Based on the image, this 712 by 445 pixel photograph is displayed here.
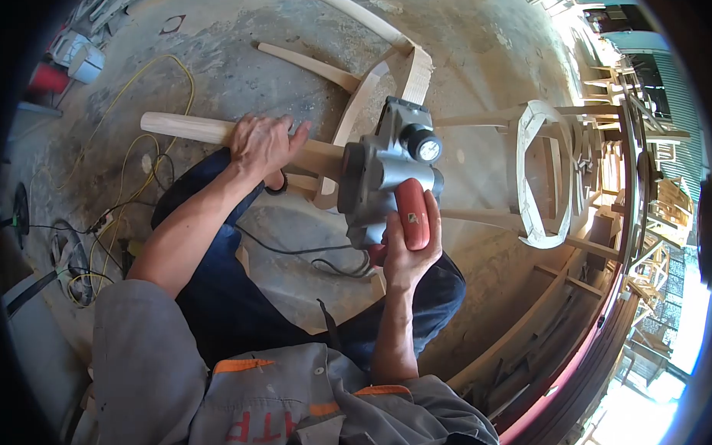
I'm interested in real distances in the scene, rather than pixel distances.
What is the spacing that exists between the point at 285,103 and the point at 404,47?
506 millimetres

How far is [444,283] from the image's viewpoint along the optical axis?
51.9cm

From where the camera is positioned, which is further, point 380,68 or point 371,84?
point 371,84

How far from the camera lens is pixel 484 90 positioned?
0.954 m

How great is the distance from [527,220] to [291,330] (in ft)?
2.317

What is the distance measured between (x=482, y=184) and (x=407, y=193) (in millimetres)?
957

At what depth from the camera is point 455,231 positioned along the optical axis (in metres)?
1.054

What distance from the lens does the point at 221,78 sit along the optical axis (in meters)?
0.637

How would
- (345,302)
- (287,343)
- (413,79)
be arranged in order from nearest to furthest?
(413,79) → (287,343) → (345,302)

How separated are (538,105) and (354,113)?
2.101 feet

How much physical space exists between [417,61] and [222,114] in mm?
678

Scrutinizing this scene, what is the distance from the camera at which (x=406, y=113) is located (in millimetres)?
310

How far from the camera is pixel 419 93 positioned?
1.208 feet

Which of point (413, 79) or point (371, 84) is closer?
point (413, 79)

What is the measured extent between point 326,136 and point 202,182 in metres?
0.597

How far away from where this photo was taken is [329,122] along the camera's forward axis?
801 mm

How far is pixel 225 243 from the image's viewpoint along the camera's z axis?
0.331m

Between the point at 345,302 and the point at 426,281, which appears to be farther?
the point at 345,302

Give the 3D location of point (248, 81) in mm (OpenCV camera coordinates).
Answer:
(-385, -515, 677)

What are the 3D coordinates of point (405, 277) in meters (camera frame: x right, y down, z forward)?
(0.067, 0.074, 0.311)

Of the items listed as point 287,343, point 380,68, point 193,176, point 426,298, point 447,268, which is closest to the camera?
point 193,176

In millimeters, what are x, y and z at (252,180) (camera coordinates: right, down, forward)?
(-148, -62, 312)

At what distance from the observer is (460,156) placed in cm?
99.2
